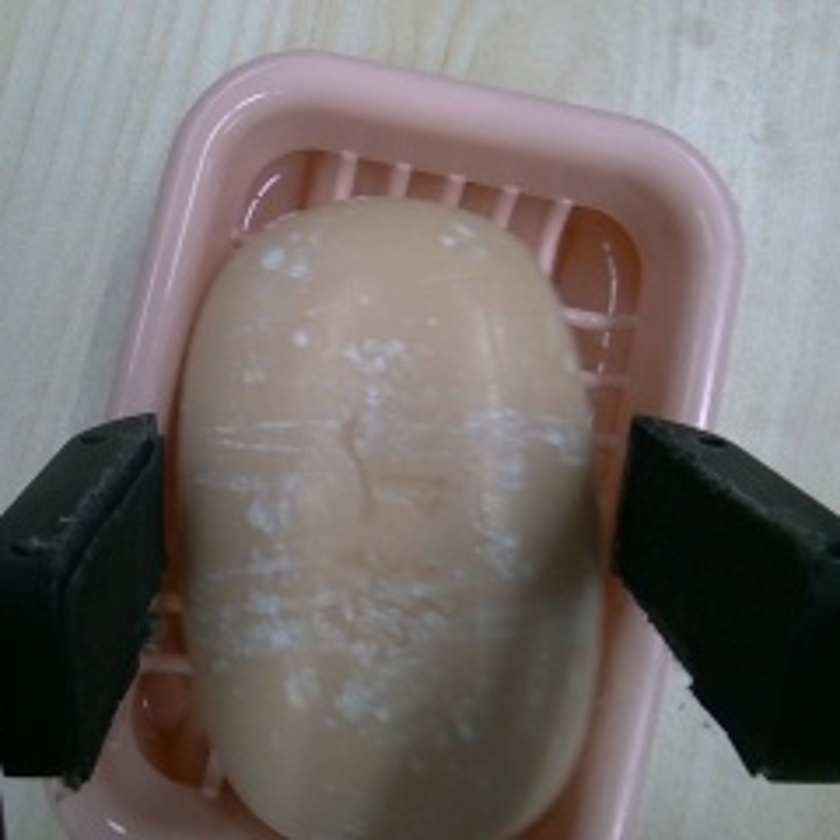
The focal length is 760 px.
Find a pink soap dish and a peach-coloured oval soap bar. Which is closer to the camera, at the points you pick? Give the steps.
Pink soap dish: pixel (316, 131), depth ≈ 11.9 cm
Peach-coloured oval soap bar: pixel (383, 428), depth ≈ 7.9 cm
Compare the depths: 7.9 < 11.9
Closer to the camera: peach-coloured oval soap bar
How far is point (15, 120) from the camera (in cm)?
14.2
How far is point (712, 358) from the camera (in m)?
0.11
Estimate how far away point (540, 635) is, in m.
0.08
